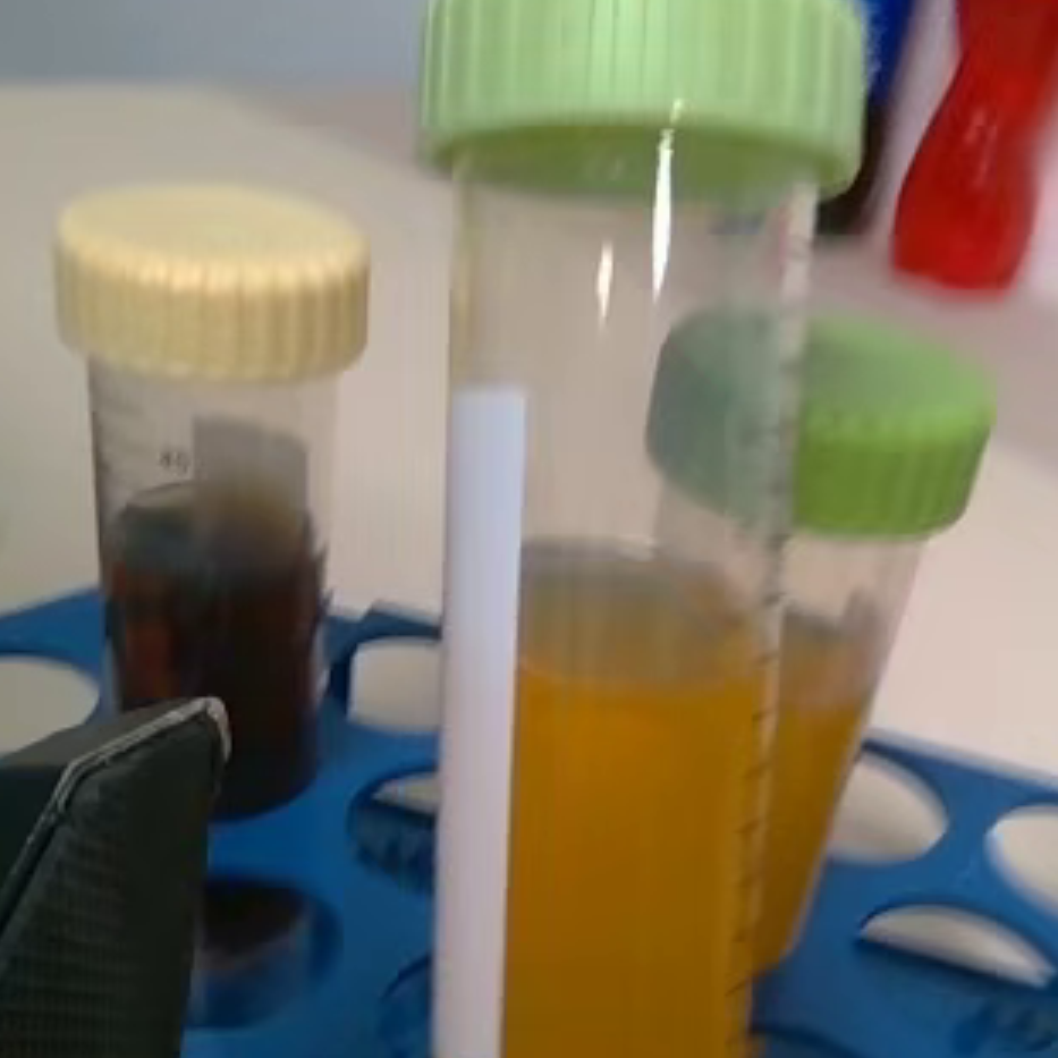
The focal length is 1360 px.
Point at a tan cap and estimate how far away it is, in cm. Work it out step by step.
Pixel: (233, 284)
Edges: (59, 284), (365, 284)
Apparent size = 365 − 59 = 306 px
Real size ≈ 3.5 cm
Depth = focal length × real size ÷ apparent size = 1360 × 3.5 ÷ 306 = 15.6 cm
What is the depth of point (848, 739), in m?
0.170
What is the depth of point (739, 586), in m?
0.110
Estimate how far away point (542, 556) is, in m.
0.107
